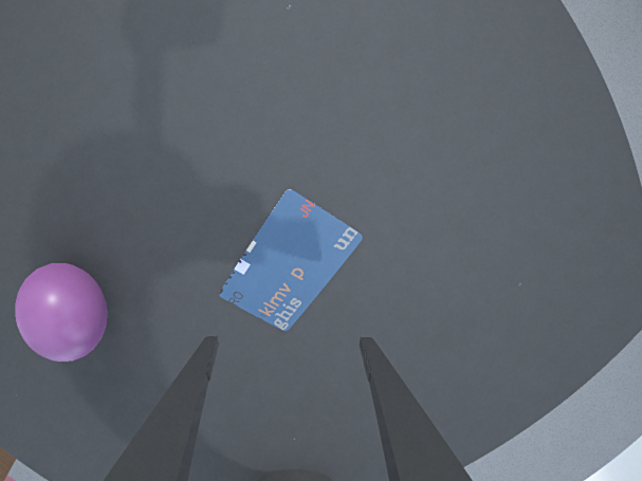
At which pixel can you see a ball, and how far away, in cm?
[60, 312], 15.5 cm

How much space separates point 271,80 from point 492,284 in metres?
0.198

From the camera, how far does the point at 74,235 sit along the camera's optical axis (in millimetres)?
193

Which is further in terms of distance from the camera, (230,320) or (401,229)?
(230,320)

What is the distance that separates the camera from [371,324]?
0.233 meters

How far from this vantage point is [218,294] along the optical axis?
217 millimetres

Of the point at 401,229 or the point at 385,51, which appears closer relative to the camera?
the point at 385,51

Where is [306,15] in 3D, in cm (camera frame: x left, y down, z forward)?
(0.5, -11.7, 15.3)

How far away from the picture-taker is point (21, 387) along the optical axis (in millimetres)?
259

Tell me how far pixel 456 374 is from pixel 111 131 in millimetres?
311

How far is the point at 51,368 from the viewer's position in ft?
0.803

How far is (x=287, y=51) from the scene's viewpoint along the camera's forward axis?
6.32 inches

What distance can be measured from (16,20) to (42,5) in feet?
0.084

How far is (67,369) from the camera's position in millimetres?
245

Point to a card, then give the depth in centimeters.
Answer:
(290, 261), 20.9 centimeters

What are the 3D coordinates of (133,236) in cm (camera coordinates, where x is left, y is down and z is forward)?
(11.9, -0.3, 19.7)

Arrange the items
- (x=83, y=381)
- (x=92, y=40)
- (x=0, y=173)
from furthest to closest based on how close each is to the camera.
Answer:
(x=83, y=381) > (x=0, y=173) > (x=92, y=40)

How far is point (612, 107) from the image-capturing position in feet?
0.578

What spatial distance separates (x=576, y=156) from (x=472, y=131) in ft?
0.299
